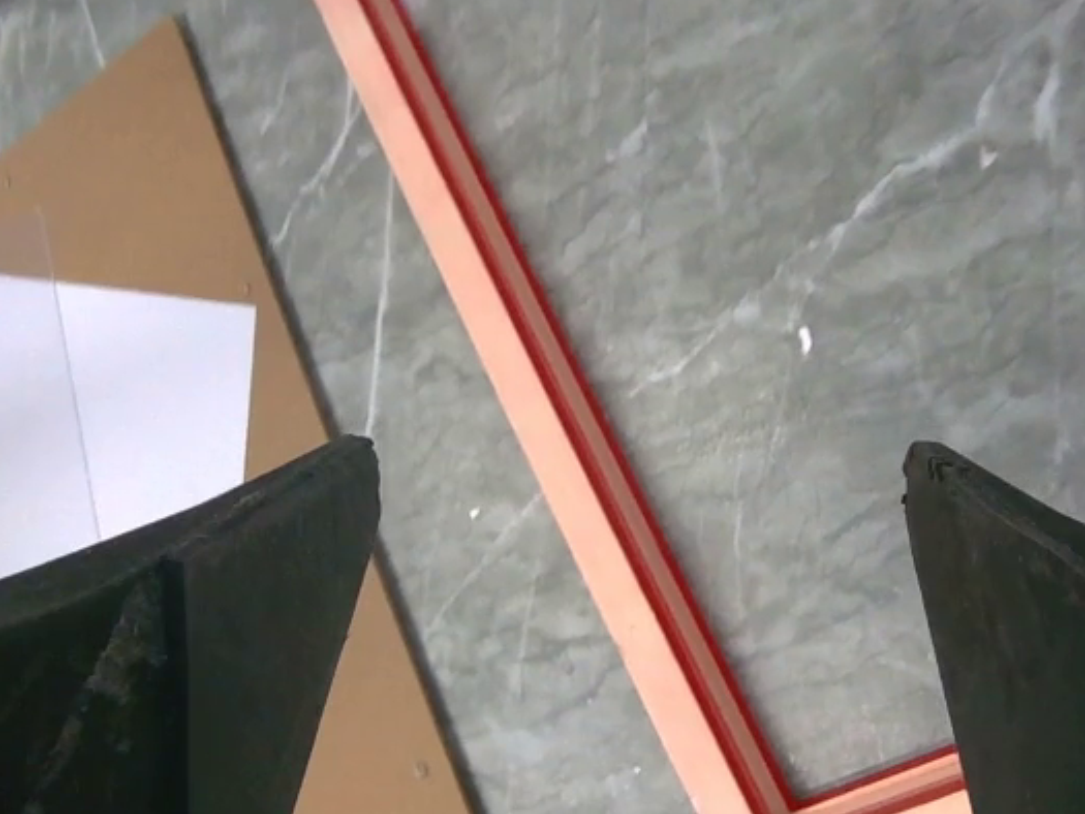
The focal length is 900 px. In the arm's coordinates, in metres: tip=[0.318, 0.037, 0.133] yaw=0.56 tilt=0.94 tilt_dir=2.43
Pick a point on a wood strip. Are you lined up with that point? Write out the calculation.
Wood strip: at (695, 703)
Where the gripper would land if it went straight down: (818, 411)
Error right in the image ≈ -0.031 m
Error up in the image ≈ -0.084 m
Image right, in the arm's axes = (cos(yaw), sin(yaw)) = (cos(0.56), sin(0.56)) = (0.847, 0.531)
Image up, in the arm's axes = (-sin(yaw), cos(yaw)) = (-0.531, 0.847)
Move = error right * image right + error up * image up = -0.031 * (0.847, 0.531) + (-0.084) * (-0.531, 0.847) = (0.018, -0.088) m
Target = tip + move = (0.318, 0.037) + (0.018, -0.088) = (0.336, -0.051) m
Length of the move = sqrt(0.018^2 + (-0.088)^2) = 0.090 m
Lined up (within 0.02 m)? 0.090 >= 0.02, so no
